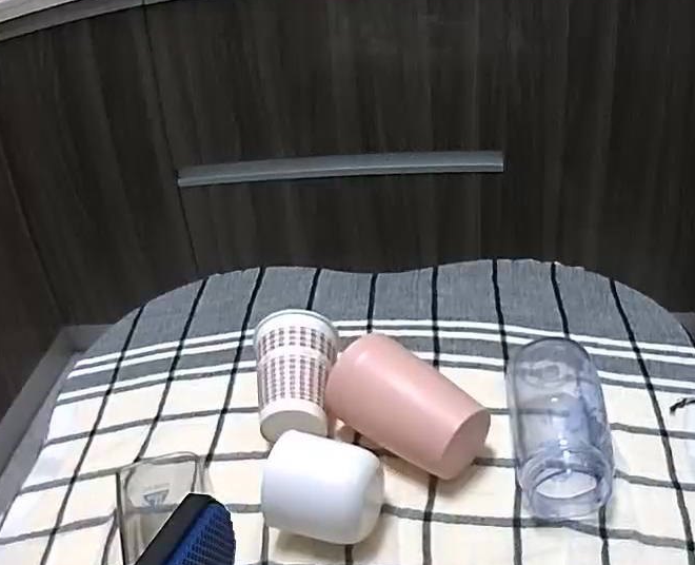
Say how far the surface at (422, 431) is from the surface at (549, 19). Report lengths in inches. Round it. about 30 inches
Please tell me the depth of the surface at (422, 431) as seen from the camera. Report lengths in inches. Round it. about 17 inches
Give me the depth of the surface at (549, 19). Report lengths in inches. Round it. about 36 inches
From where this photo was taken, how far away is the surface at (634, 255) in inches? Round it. about 44 inches
